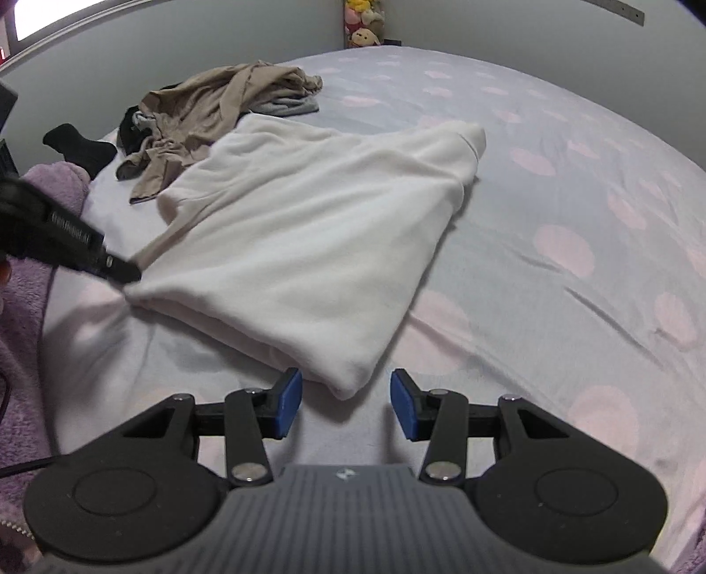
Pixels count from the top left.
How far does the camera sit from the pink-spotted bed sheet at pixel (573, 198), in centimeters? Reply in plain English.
The range from the camera to the pink-spotted bed sheet at pixel (573, 198) is 31.3 centimeters.
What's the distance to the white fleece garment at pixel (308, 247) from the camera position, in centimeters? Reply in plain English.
Along the camera's viewing axis, the white fleece garment at pixel (308, 247) is 18.6 centimeters out.
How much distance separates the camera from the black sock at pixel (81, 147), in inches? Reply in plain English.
The estimated depth of the black sock at pixel (81, 147) from the camera is 16.6 inches.
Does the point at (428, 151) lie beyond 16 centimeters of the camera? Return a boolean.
true
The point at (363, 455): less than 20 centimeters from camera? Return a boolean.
true
